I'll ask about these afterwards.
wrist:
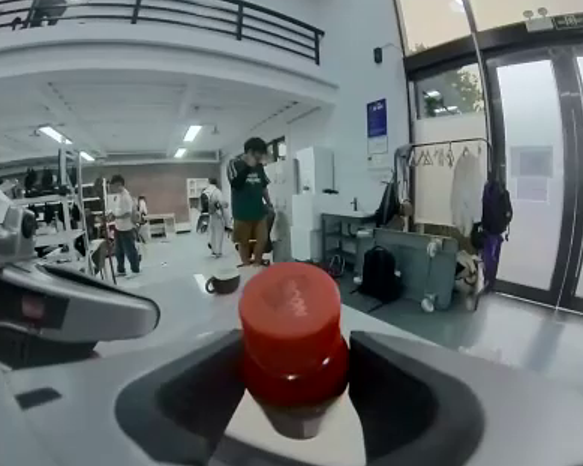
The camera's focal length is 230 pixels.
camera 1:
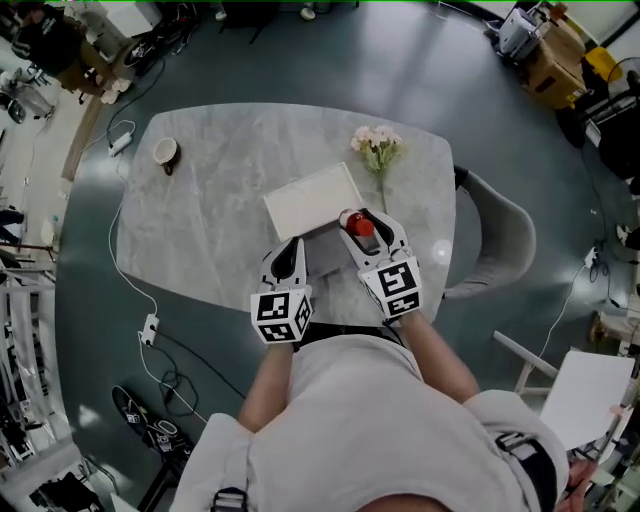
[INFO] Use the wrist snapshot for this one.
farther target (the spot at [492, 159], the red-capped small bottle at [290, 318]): the spot at [492, 159]
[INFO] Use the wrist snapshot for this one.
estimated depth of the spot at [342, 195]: 3.2 m
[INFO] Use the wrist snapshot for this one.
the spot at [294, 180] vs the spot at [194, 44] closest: the spot at [194, 44]
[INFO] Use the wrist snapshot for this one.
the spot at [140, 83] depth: 2.3 m
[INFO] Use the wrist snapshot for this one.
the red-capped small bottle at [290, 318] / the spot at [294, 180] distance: 3.5 m
